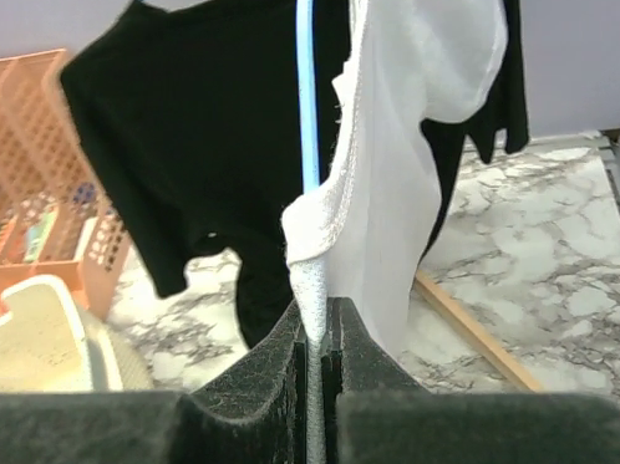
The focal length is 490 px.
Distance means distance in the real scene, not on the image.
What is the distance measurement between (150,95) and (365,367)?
1.349 feet

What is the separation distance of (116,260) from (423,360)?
1.742 ft

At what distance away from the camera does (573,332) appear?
593 millimetres

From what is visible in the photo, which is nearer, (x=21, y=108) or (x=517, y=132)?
(x=517, y=132)

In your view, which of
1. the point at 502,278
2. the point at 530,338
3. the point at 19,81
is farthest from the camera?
the point at 19,81

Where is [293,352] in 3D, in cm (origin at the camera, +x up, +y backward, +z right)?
(-2.4, -9.7, -0.3)

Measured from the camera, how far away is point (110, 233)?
0.839m

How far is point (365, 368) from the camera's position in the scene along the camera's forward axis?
87mm

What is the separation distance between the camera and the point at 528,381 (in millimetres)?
533

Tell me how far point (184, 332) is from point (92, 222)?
0.916 ft

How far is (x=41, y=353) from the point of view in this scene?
0.689 m

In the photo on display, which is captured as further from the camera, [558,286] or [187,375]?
[187,375]

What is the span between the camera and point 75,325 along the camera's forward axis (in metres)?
0.550

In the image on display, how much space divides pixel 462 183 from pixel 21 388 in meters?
0.726

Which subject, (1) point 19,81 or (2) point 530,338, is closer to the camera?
(2) point 530,338

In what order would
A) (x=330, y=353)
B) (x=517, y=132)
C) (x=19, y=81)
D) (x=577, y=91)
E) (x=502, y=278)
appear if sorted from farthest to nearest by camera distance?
1. (x=19, y=81)
2. (x=577, y=91)
3. (x=502, y=278)
4. (x=517, y=132)
5. (x=330, y=353)

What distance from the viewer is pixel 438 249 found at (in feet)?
2.342

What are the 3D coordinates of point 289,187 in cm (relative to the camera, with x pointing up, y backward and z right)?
(5.1, -56.7, -2.3)

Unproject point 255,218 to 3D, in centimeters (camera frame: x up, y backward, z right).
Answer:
(1.6, -60.4, -6.5)

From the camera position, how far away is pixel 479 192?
753 mm

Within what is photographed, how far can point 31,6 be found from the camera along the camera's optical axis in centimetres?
71.6

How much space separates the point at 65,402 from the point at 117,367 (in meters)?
0.608

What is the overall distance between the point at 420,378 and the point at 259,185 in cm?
31.3
